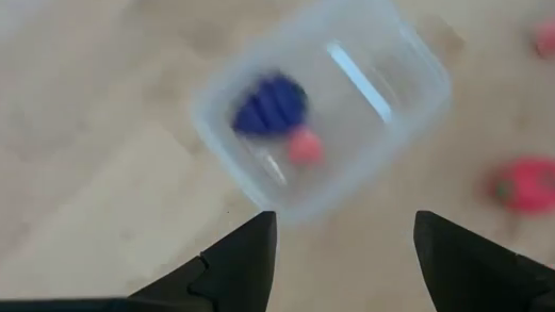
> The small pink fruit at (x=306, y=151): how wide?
about 26 millimeters
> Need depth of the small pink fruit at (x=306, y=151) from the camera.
about 274 millimeters
